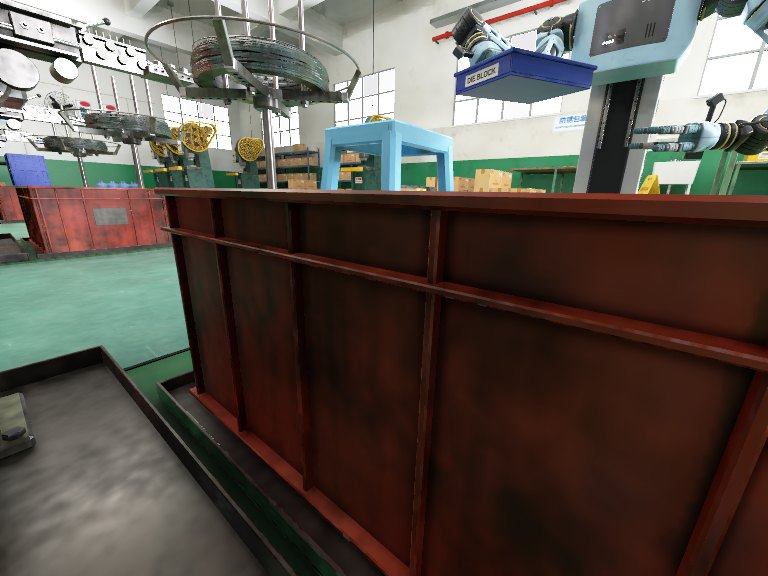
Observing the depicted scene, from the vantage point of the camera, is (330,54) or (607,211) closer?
(607,211)

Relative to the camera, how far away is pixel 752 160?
4.599m

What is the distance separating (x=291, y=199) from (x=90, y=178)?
1418.9 cm

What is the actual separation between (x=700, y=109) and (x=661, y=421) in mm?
7767

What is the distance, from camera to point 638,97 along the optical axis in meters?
1.134

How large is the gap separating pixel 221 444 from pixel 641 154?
152.3 centimetres

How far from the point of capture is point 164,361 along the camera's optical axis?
51.5 centimetres

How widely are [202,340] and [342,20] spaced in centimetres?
1146.1

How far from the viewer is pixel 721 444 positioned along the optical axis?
0.105m

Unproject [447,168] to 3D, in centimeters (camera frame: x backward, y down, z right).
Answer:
(-100.2, -37.4, 19.9)

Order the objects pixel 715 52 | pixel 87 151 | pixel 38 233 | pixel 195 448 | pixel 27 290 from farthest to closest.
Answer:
pixel 715 52 > pixel 87 151 > pixel 38 233 > pixel 27 290 > pixel 195 448

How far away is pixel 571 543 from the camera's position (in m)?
0.144

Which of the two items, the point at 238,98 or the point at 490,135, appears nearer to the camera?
the point at 238,98

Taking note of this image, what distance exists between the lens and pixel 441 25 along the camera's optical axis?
24.395ft

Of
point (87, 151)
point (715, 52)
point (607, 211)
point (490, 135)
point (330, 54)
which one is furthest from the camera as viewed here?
point (330, 54)

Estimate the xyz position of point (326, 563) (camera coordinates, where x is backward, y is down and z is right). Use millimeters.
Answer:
(-218, 187, -39)

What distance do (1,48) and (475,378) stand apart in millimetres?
1853

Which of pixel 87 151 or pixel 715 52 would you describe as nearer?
pixel 87 151

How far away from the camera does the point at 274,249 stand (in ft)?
0.767

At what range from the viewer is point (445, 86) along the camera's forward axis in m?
7.740

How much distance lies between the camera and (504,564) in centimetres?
17.0

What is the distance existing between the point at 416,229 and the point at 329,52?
1157.3cm

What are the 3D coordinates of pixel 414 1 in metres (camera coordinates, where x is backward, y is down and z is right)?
(-7.786, -6.965, 0.742)
